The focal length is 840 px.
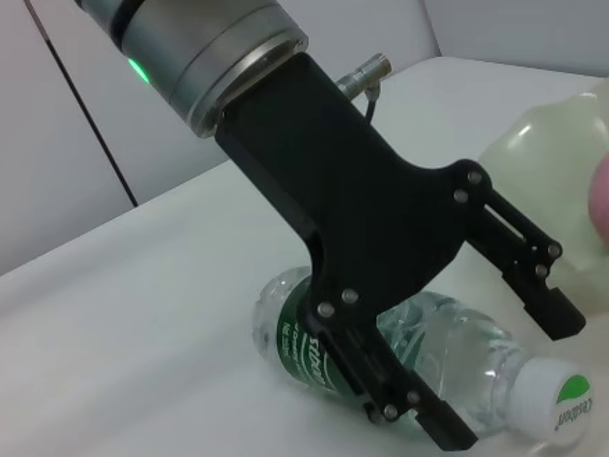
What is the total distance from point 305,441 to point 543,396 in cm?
13.7

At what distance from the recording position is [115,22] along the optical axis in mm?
293

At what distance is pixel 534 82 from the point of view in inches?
27.79

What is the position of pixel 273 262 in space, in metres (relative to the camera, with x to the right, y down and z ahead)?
(-0.022, 0.024, 0.593)

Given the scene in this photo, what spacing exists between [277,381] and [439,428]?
188 mm

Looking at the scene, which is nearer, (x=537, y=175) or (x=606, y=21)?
(x=537, y=175)

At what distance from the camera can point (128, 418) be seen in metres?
0.485

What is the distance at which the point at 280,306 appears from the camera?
0.413m

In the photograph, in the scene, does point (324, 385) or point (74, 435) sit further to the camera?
point (74, 435)

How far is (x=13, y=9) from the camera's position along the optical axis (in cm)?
75.7

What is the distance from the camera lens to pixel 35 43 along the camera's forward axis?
76.9 cm

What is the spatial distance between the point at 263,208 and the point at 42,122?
24.5cm

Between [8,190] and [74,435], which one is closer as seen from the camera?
[74,435]

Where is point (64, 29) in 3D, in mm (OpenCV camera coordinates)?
(-218, -181, 779)

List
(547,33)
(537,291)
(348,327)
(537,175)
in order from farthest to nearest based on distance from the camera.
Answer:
(547,33) → (537,175) → (537,291) → (348,327)

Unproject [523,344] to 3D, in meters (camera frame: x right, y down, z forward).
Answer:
(0.107, 0.056, 0.406)

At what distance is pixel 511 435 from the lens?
14.01 inches

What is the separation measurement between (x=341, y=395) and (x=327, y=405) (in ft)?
0.110

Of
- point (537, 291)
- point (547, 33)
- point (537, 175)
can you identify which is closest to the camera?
point (537, 291)

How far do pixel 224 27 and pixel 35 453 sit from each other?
314 millimetres

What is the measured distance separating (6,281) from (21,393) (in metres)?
0.224

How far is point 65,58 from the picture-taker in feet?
2.580

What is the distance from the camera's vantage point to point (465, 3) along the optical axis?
2.588ft
